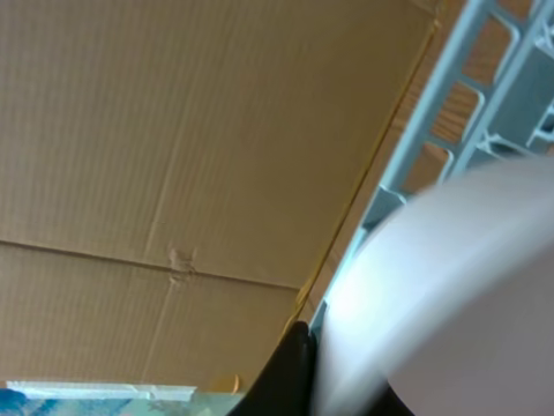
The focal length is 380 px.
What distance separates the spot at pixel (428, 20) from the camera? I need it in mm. Around 388 millimetres.
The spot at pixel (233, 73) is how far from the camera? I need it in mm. Around 383 millimetres.
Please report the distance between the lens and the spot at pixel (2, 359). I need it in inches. Around 19.3 inches.
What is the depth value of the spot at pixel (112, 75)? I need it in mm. Around 367 millimetres.
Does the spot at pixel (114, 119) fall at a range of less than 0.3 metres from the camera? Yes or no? No.
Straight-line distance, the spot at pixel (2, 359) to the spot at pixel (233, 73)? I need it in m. Around 0.444 metres.
